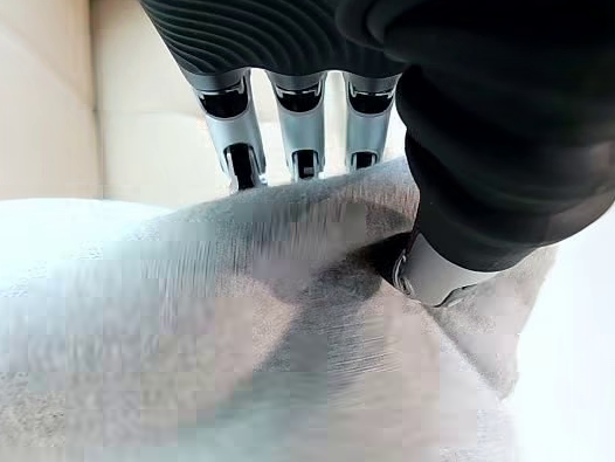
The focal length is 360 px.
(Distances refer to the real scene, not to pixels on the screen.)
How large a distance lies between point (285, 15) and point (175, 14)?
0.024 metres

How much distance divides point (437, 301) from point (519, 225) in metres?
0.037

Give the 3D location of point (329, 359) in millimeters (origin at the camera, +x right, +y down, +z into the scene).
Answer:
(6, 36, 101)

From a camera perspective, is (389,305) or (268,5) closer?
(268,5)

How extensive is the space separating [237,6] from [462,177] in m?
0.053

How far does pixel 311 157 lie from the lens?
0.484ft

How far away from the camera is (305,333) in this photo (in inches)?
3.95

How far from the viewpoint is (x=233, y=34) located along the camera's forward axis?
8.5 centimetres

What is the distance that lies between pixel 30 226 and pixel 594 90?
0.518 feet

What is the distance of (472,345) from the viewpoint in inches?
4.19

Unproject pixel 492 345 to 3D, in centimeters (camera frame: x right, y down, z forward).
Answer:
(5.9, 3.6, 10.9)

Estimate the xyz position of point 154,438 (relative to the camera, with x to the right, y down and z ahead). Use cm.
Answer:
(-4.5, 6.1, 10.8)

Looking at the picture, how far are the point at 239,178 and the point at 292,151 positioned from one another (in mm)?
24

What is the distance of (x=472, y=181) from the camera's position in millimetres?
61

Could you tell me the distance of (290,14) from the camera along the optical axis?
7.5 centimetres

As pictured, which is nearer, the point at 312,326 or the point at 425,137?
the point at 425,137

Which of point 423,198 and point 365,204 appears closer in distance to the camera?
point 423,198

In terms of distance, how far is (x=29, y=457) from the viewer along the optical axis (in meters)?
0.107

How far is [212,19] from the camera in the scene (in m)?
0.082

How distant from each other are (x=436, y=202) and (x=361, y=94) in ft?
0.182

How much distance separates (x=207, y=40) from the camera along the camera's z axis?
0.088 metres
